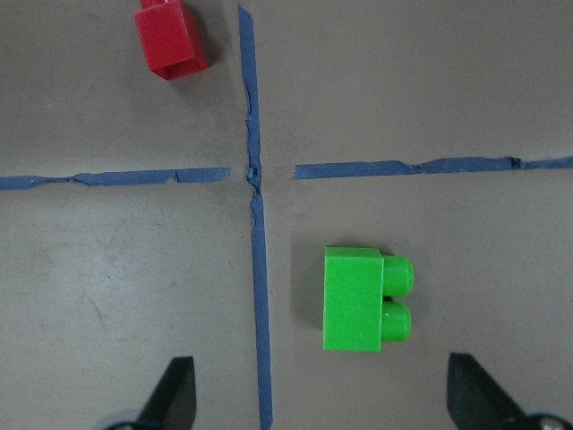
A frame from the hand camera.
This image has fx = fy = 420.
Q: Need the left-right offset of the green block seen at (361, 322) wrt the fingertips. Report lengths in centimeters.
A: 3.5 centimeters to the right.
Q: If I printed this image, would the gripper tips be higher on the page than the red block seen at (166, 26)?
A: No.
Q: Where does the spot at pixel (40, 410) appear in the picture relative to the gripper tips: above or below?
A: Below.
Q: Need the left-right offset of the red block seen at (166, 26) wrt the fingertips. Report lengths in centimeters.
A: 8.8 centimeters to the left.
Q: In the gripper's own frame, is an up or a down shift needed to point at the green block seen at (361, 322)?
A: Down.
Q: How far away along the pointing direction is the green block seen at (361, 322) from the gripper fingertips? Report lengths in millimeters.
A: 105 millimeters.
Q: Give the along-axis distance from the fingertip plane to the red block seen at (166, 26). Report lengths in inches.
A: 4.6 inches.
